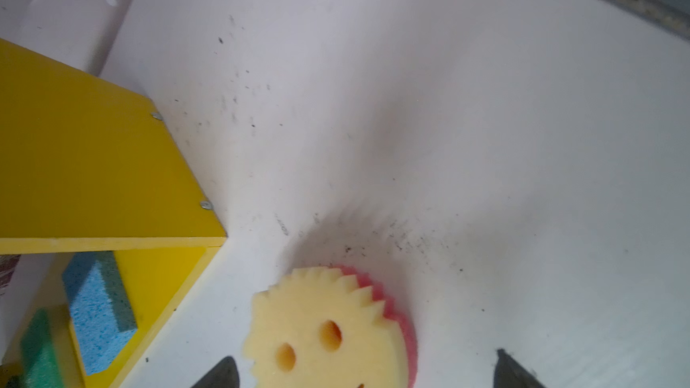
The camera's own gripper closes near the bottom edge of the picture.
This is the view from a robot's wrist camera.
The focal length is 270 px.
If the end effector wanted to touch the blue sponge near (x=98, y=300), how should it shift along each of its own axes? Left 0.275 m; down 0.105 m; forward 0.144 m
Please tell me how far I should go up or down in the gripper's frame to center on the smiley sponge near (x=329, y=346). Down 0.039 m
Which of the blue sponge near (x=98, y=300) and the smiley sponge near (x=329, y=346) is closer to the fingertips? The smiley sponge
